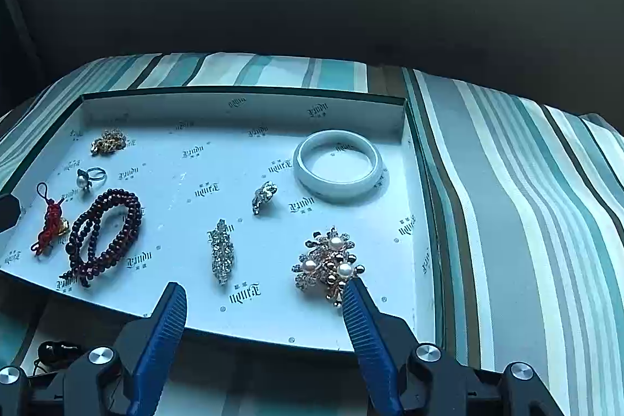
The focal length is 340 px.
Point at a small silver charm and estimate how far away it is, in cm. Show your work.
Pixel: (222, 249)
Edges: (218, 221), (225, 284)
Size in the image = √((225 - 218)² + (284 - 221)²) = 63 px
Physical size ≈ 4.1 cm
Depth = focal length · physical size / size in the image = 340 · 4.1 / 63 = 22.1 cm
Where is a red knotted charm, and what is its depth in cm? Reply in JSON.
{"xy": [51, 229], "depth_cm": 22.3}
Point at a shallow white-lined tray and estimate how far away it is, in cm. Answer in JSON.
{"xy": [195, 160], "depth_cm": 27.6}
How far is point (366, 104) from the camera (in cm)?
26.9
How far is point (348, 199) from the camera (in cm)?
23.7
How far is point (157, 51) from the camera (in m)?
0.696
